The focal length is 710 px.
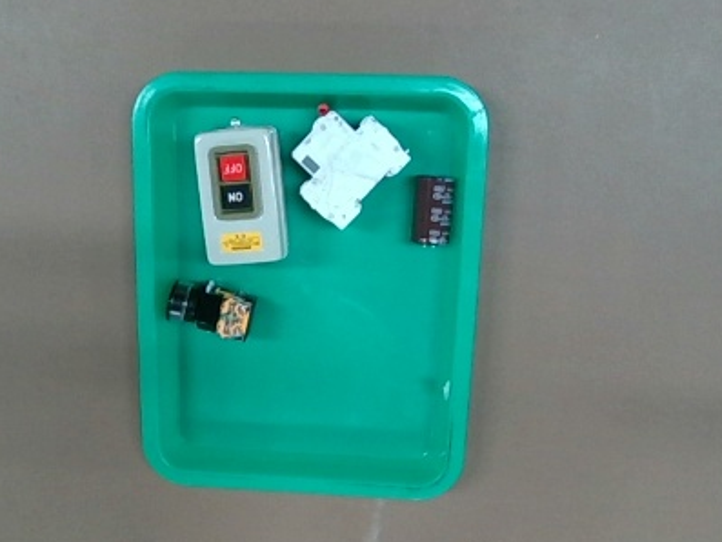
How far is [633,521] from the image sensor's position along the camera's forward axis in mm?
608

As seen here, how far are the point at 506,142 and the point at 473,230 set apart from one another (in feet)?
0.242

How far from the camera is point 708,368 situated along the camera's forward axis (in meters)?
0.581

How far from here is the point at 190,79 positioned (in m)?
0.515

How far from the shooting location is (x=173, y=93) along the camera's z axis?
1.700ft

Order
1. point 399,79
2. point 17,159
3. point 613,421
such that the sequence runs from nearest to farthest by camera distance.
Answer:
point 399,79
point 17,159
point 613,421

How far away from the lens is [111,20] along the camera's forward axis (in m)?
0.533

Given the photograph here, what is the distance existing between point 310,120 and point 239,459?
0.285m

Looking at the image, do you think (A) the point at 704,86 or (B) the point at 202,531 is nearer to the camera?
(A) the point at 704,86

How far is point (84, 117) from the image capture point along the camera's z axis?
0.547 m

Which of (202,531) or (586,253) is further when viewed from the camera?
(202,531)

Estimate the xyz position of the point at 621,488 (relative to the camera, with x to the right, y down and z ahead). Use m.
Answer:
(0.218, 0.184, 0.602)

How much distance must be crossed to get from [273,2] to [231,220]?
0.168 metres

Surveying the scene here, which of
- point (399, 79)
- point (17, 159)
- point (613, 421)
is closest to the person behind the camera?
point (399, 79)

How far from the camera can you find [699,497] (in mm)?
603

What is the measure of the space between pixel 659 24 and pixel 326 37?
0.241 m

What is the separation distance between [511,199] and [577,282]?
0.279ft

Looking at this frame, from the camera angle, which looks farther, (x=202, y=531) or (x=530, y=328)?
(x=202, y=531)

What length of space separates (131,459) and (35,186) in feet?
0.814

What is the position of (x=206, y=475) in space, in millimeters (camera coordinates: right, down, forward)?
(-129, 171, 573)

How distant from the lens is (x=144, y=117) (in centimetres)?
51.7

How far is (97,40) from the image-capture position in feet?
1.759

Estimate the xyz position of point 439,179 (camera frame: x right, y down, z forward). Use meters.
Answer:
(0.056, -0.067, 0.527)
